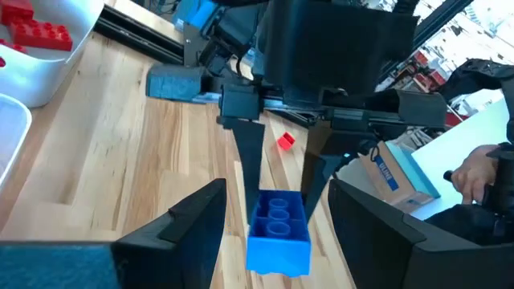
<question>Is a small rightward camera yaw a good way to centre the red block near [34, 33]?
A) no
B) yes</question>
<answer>A) no</answer>
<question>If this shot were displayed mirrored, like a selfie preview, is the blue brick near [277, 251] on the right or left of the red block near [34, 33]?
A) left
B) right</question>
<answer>A) left</answer>
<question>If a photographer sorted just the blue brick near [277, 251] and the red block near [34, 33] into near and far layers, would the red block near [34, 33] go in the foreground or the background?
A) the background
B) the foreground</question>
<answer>A) the background</answer>
